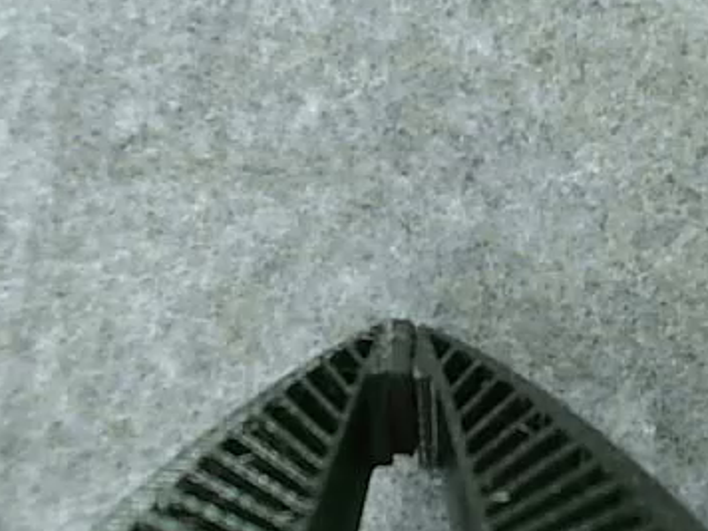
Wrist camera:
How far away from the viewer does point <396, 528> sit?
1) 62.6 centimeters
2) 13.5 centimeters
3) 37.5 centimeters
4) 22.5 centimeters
2)

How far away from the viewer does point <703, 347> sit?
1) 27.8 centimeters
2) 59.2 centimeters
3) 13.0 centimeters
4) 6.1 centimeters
3)

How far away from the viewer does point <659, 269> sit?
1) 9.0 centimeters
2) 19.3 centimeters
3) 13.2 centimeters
3)

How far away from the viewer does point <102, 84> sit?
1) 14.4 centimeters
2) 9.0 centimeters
1)

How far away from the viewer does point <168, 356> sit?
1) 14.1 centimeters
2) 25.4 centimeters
1)

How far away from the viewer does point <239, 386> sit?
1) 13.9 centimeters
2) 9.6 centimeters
1)

